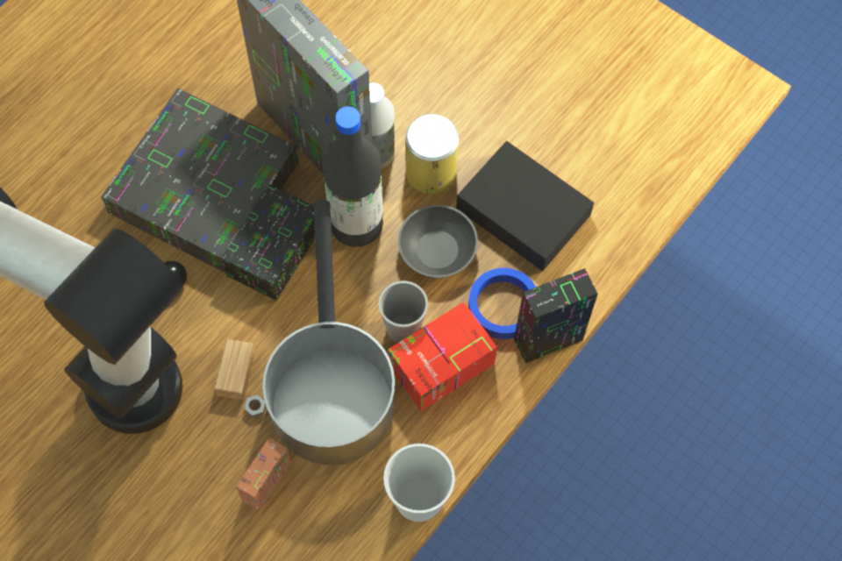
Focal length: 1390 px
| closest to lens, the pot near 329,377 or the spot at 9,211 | The spot at 9,211. |
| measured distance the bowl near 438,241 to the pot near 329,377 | 0.25 m. |
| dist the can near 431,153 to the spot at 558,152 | 0.23 m. |
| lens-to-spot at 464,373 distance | 1.85 m. |
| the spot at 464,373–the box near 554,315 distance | 0.16 m. |
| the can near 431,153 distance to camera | 1.90 m. |
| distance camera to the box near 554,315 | 1.76 m. |
